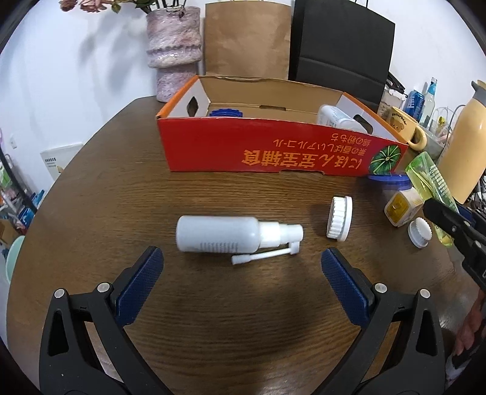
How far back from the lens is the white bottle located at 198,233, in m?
0.128 m.

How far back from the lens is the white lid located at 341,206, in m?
0.139 m.

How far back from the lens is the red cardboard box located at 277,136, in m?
0.177 m.

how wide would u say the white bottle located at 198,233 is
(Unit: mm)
27 mm.

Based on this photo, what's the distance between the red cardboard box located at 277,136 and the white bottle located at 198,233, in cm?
11.8 cm.

